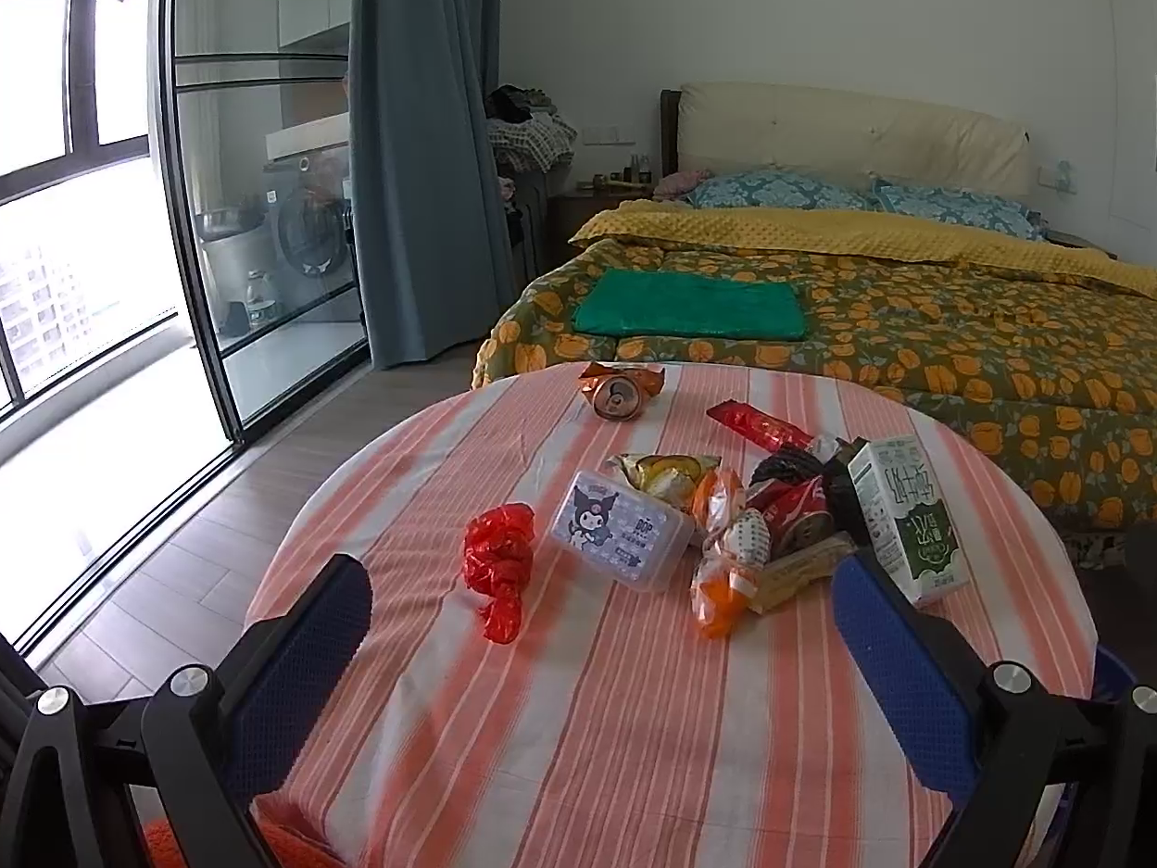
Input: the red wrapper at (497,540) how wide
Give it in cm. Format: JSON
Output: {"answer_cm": 4.5}
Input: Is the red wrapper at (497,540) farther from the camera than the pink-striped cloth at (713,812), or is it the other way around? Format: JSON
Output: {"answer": "red wrapper"}
